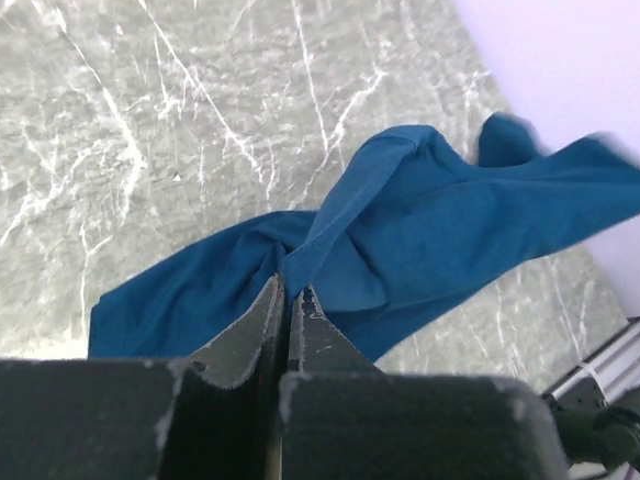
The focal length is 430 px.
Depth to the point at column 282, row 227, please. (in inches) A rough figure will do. In this image, the depth of the point at column 282, row 227 is roughly 19 in.
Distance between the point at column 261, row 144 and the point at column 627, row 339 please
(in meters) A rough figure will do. The real-world distance between the point at column 261, row 144 and the point at column 627, row 339 is approximately 0.64 m.
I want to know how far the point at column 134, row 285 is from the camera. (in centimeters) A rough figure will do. The distance between the lens and the point at column 134, row 285 is 41 cm.
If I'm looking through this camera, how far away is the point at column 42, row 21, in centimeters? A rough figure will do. Along the camera's viewing axis, the point at column 42, row 21 is 46 cm out.
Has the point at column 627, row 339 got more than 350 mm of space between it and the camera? Yes
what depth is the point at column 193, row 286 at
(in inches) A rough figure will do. The point at column 193, row 286 lies at roughly 17 in from the camera.
